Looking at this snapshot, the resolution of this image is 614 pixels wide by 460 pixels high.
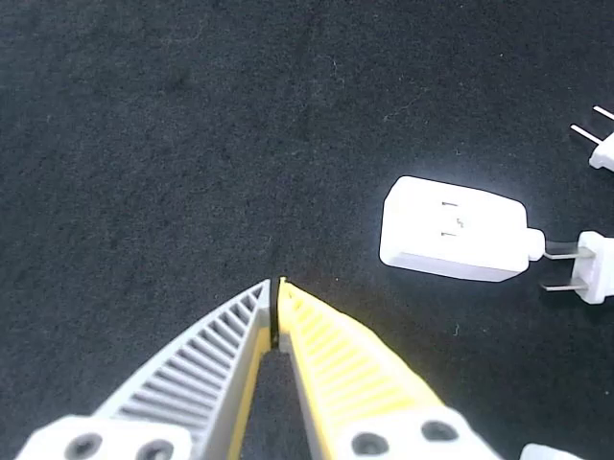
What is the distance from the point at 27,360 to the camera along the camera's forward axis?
0.159 m

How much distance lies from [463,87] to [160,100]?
138 millimetres

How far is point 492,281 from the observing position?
0.163m

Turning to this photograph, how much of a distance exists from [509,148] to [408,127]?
1.68 inches

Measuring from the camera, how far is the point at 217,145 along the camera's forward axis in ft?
0.626

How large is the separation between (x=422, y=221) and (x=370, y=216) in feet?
0.093

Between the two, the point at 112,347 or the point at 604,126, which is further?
the point at 604,126

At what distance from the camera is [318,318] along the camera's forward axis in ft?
0.361

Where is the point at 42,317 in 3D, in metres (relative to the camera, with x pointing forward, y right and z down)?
(0.165, -0.096, 0.035)

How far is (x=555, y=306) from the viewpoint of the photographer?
0.523ft

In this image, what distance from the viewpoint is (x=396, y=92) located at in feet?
0.648

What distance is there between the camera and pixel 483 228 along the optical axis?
5.99 inches

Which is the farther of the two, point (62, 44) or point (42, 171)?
point (62, 44)

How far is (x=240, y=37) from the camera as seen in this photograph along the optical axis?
21.3 cm

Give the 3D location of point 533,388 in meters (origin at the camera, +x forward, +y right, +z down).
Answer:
(0.150, 0.081, 0.056)

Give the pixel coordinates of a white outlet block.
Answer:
(457, 231)

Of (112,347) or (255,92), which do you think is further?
(255,92)

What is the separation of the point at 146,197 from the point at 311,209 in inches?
2.72

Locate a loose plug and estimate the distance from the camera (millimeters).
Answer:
(588,267), 154 millimeters
